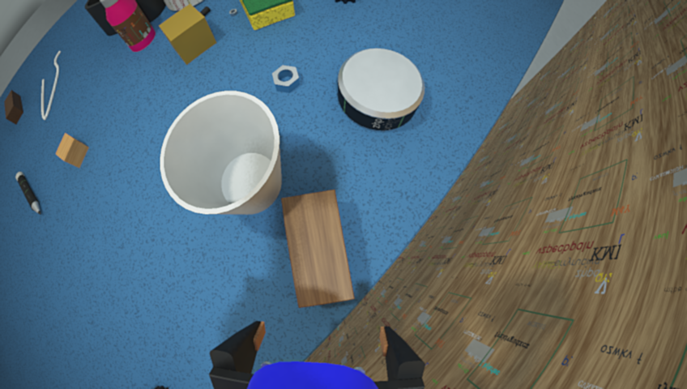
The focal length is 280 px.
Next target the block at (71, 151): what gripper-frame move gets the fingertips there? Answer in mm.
328 left, 113 up, 108 forward
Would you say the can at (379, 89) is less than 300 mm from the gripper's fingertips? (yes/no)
Yes
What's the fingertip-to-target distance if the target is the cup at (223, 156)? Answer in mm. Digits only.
180
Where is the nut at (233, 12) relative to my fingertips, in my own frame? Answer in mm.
136 left, 290 up, 210 forward
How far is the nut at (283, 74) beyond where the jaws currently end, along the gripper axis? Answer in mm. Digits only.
168
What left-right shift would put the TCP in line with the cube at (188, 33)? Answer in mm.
167 left
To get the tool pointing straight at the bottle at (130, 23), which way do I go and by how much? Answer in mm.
269 left, 280 up
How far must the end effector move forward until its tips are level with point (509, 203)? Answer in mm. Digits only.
263
